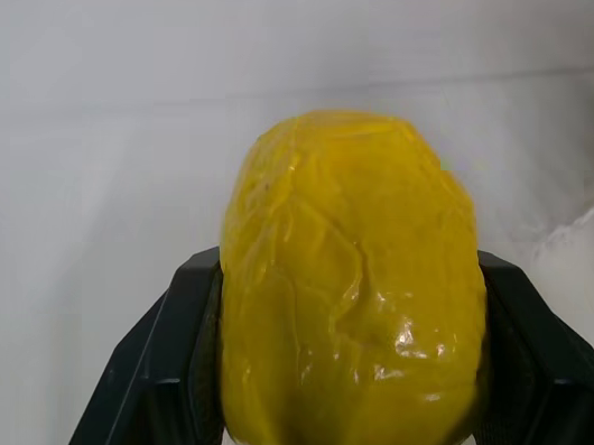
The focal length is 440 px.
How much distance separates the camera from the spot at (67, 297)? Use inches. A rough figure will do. Approximately 5 inches.
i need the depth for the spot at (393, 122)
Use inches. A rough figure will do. Approximately 3 inches.
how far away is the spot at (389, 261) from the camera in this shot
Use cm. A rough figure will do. Approximately 6 centimetres.
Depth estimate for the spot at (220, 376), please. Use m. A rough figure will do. Approximately 0.07 metres.
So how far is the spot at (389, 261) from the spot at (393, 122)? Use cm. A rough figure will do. Approximately 3 centimetres.
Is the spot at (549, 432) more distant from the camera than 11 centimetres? No.
